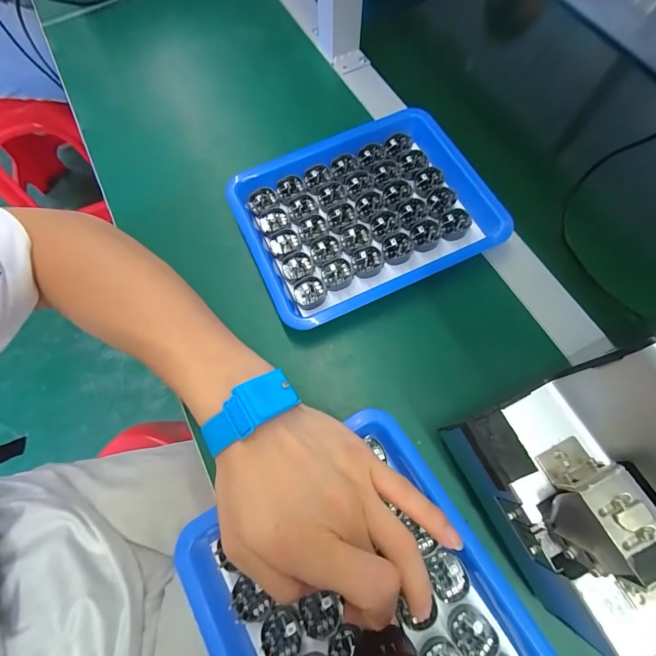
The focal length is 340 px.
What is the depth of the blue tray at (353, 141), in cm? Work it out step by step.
Endpoints: (255, 264), (473, 167)
Actual size ≈ 21.8 cm
Apparent size = √((473 - 255)² + (264 - 167)²) = 239 px
Distance = focal length · actual size / apparent size = 340 · 21.8 / 239 = 31.0 cm
